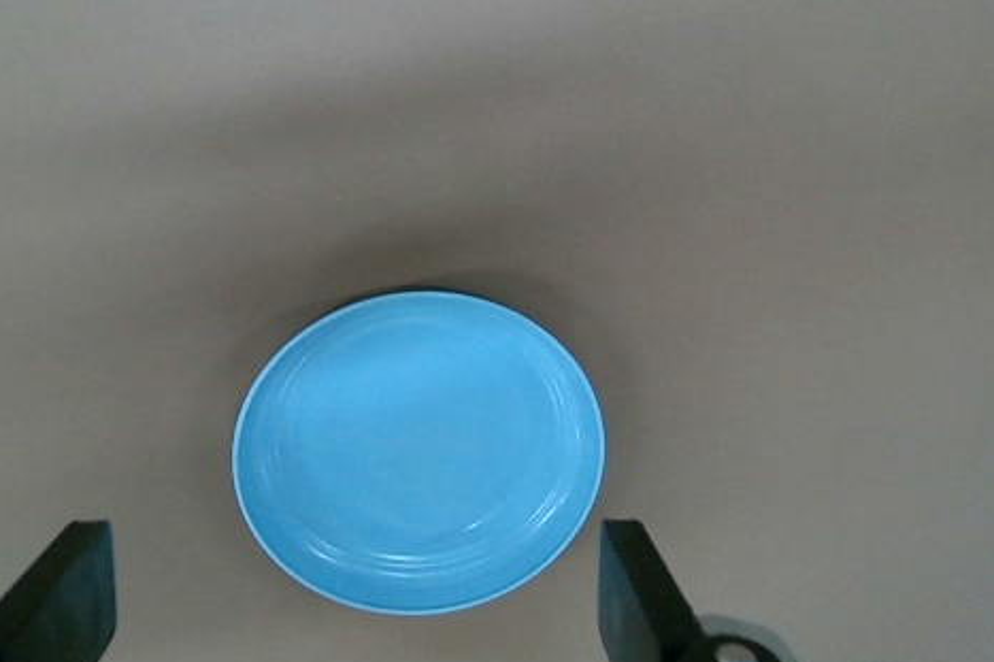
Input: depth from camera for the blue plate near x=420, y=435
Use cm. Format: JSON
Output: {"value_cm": 45.6}
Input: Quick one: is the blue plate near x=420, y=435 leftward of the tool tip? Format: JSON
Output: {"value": false}
